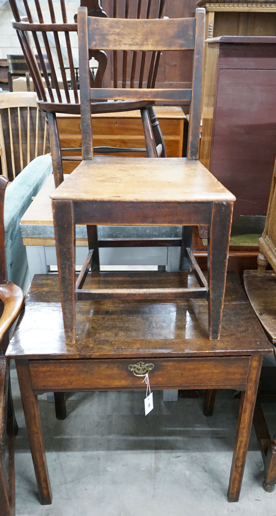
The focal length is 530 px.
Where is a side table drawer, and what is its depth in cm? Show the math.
Location: (128, 380)
Endpoints: (32, 375), (247, 372)
Apparent span = √((247 − 32)² + (375 − 372)²) = 215 px
Physical span ≈ 59.8 cm
Depth = focal length × physical span / apparent span = 530 × 59.8 / 215 = 147.4 cm
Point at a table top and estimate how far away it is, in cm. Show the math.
Location: (134, 322)
Endpoints: (18, 322), (258, 322)
Apparent span = 258 − 18 = 240 px
Physical span ≈ 69.0 cm
Depth = focal length × physical span / apparent span = 530 × 69.0 / 240 = 152.4 cm
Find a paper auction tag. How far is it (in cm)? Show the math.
Location: (149, 397)
Endpoints: (146, 373), (148, 413)
Apparent span = √((148 − 146)² + (413 − 373)²) = 40 px
Physical span ≈ 11.4 cm
Depth = focal length × physical span / apparent span = 530 × 11.4 / 40 = 151.1 cm
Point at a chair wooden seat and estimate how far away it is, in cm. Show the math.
Location: (142, 182)
Endpoints: (61, 183), (234, 197)
Apparent span = √((234 − 61)² + (197 − 183)²) = 174 px
Physical span ≈ 47.3 cm
Depth = focal length × physical span / apparent span = 530 × 47.3 / 174 = 144.1 cm
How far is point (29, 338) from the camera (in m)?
1.488
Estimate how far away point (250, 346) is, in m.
1.455
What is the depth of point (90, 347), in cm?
145.0
